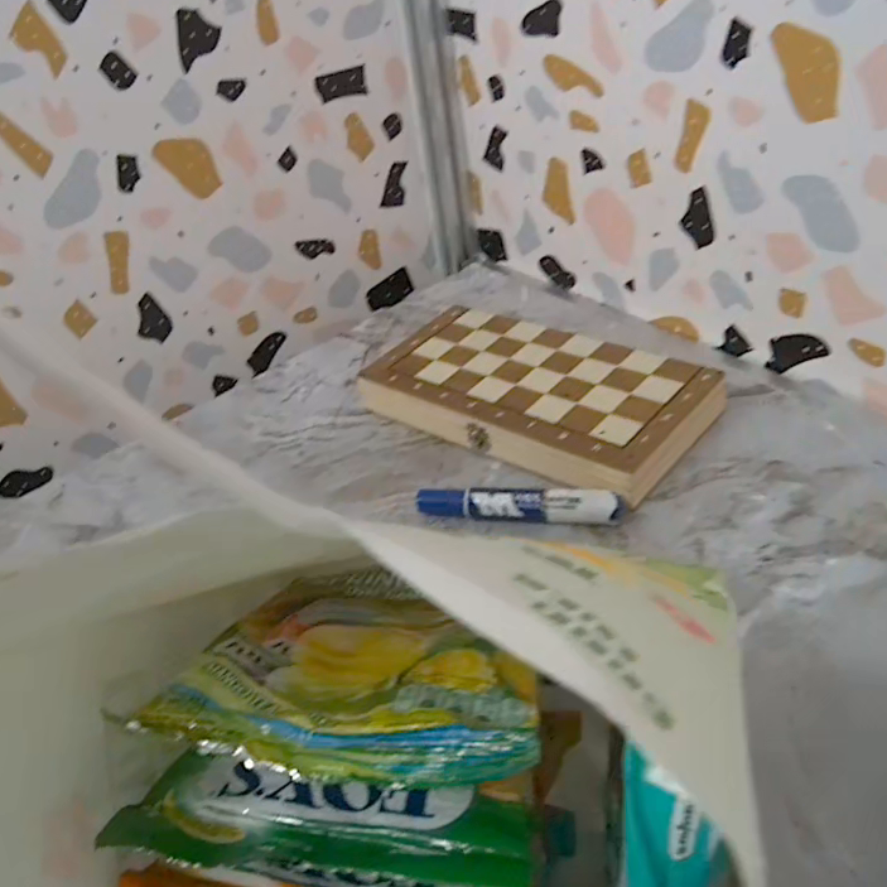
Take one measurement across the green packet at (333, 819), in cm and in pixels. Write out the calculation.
Real span ≈ 13.2 cm
Edge pixels: (129, 805), (533, 833)
Span in pixels = √((533 − 129)² + (833 − 805)²) = 405 px
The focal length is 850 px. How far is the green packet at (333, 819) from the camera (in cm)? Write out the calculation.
Distance from the camera = focal length × real span ÷ span in pixels = 850 × 13.2 ÷ 405 = 27.7 cm
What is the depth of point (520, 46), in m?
0.707
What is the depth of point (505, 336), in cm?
65.6
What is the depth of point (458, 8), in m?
0.745
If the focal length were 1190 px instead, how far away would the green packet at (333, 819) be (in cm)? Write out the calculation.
Distance from the camera = focal length × real span ÷ span in pixels = 1190 × 13.2 ÷ 405 = 38.8 cm
